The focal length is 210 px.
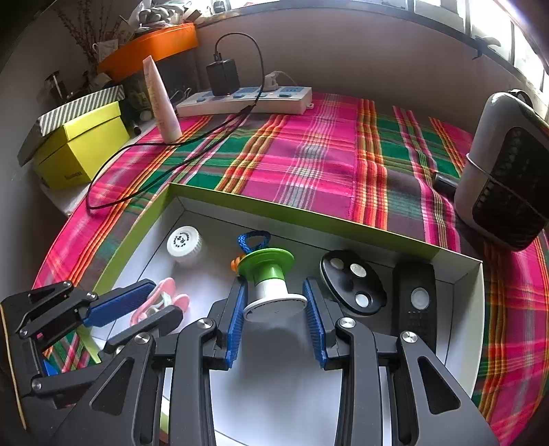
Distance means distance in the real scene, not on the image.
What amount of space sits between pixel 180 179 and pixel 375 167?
0.205m

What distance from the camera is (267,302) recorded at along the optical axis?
9.2cm

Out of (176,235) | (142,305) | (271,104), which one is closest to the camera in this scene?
(142,305)

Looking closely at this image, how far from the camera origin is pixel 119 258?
125 millimetres

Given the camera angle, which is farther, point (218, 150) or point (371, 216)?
point (218, 150)

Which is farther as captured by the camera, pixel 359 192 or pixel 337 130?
pixel 337 130

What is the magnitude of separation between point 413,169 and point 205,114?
341 millimetres

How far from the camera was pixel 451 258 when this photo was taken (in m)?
0.094

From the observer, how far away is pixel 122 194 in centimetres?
22.0

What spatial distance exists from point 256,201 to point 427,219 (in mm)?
145

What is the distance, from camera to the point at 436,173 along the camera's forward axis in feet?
0.559

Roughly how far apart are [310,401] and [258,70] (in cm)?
56.9

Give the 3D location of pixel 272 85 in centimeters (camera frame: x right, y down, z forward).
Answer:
(0.1, -23.8, 29.0)

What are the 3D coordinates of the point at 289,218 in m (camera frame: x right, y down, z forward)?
(0.010, -0.007, 0.132)

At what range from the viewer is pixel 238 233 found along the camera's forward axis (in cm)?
15.9

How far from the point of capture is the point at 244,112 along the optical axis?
267 mm

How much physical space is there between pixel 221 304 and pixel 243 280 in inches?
0.90

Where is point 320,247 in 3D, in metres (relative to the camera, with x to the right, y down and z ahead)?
(0.032, 0.012, 0.141)

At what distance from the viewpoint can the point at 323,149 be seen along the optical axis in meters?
0.216

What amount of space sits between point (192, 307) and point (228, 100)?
1.039 feet

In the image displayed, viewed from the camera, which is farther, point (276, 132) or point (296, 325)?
point (276, 132)

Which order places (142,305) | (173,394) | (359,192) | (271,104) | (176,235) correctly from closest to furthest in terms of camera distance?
1. (173,394)
2. (142,305)
3. (176,235)
4. (359,192)
5. (271,104)

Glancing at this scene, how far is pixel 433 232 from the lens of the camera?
14.0cm
